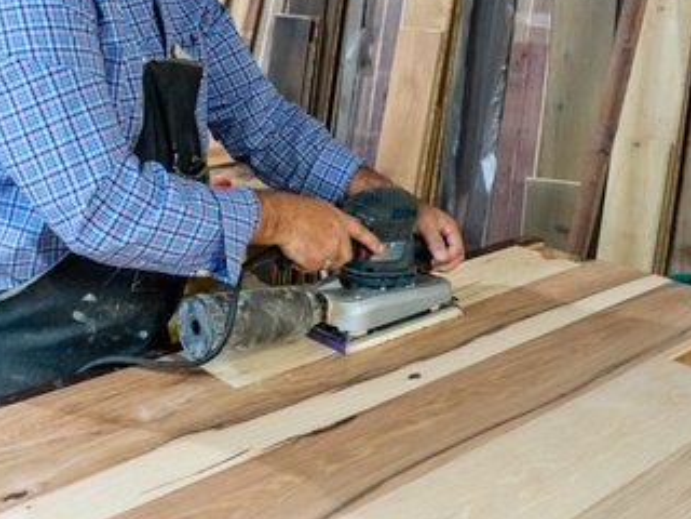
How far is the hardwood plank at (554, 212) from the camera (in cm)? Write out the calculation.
Edges: (551, 178), (551, 246)
Real size ~ 20.2 cm
Apparent size = 246 - 178 = 68 px
Focal length ~ 960 px
Depth = focal length * real size / apparent size = 960 * 20.2 / 68 = 285.2 cm
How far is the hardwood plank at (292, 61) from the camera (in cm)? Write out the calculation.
Edges: (299, 14), (290, 101)
Real size ~ 32.2 cm
Apparent size = sqrt((299 - 290)**2 + (101 - 14)**2) = 87 px
Depth = focal length * real size / apparent size = 960 * 32.2 / 87 = 355.3 cm
